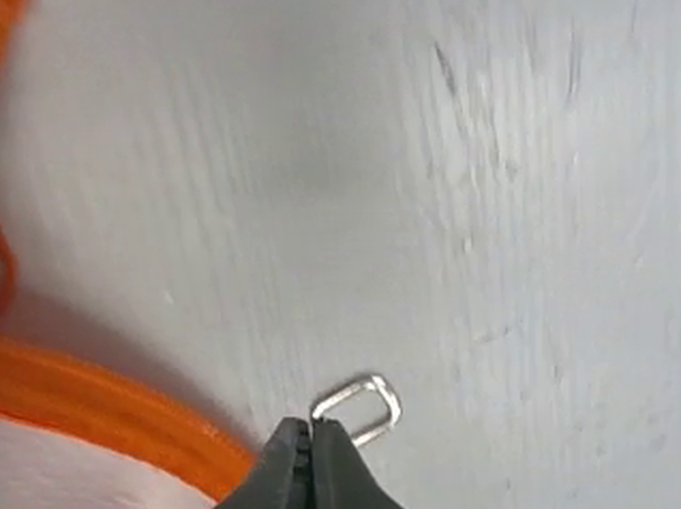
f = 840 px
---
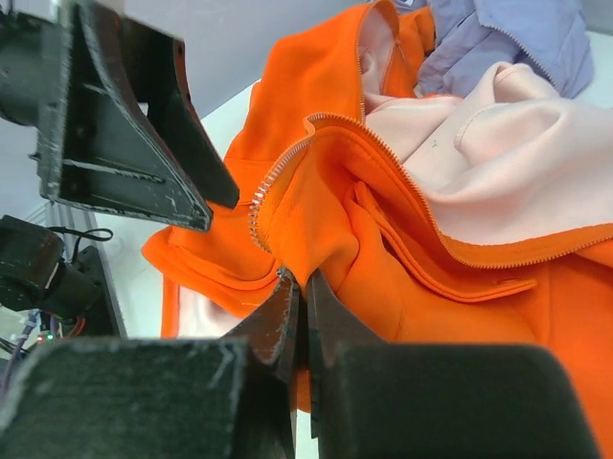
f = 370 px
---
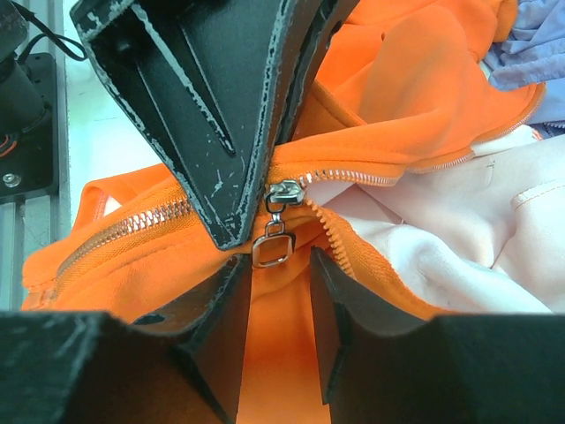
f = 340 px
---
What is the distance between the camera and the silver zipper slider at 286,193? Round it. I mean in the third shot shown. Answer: 5 inches.
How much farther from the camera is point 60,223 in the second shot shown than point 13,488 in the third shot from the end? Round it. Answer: 17 inches.
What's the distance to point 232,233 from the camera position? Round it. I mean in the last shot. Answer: 5 inches.
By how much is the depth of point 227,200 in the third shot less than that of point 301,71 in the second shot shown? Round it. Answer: 13 inches.
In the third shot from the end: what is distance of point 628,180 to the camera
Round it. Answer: 8 inches.
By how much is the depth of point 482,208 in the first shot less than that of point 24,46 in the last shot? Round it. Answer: 8 inches.
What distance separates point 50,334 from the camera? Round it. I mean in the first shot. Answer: 9 inches.
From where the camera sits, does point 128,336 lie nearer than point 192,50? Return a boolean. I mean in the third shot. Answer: True
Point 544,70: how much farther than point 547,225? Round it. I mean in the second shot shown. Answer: 5 inches.
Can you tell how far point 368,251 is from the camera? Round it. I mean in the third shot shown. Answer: 5 inches.
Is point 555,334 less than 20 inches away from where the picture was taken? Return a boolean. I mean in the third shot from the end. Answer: True
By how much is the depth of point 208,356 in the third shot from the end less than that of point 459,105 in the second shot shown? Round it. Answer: 6 inches.
